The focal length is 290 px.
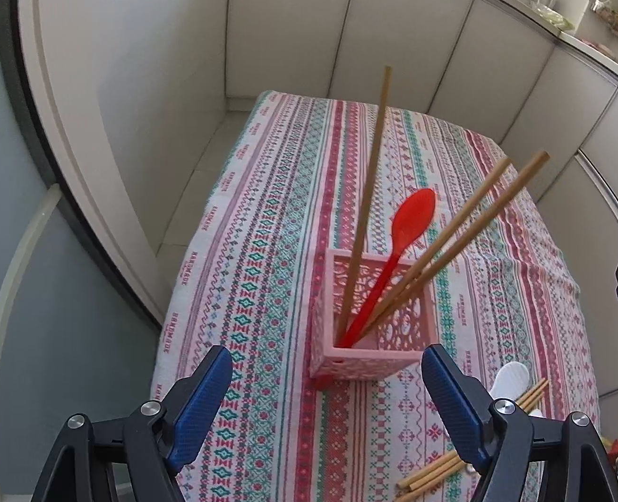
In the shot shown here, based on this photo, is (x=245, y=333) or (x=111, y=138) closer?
(x=245, y=333)

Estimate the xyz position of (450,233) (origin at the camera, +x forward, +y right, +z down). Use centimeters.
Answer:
(19.0, 10.0, -1.4)

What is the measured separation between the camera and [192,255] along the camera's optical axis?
0.30m

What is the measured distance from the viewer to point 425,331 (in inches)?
7.19

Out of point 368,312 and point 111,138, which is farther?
point 111,138

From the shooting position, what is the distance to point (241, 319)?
0.880 feet

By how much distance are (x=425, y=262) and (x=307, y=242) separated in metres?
0.16

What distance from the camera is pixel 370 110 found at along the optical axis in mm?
566

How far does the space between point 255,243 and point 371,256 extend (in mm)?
154

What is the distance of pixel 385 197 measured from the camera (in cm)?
40.6

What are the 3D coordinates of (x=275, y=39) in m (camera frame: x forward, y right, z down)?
(0.821, -0.129, -0.742)

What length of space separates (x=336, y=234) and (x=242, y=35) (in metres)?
0.92

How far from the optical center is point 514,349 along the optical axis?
282 millimetres

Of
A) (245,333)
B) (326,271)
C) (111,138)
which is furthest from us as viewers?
(111,138)

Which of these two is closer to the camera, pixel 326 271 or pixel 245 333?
pixel 326 271

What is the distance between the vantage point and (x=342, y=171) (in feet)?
1.39

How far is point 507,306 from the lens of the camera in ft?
1.05

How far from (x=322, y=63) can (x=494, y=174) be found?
956 millimetres

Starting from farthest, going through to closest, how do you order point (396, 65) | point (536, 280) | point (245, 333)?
point (396, 65) → point (536, 280) → point (245, 333)

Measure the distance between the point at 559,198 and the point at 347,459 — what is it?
3.456ft

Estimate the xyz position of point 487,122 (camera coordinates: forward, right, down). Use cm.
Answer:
(99.1, 74.9, -57.0)

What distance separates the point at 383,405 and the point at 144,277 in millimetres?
344

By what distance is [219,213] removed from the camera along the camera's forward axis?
1.121 feet
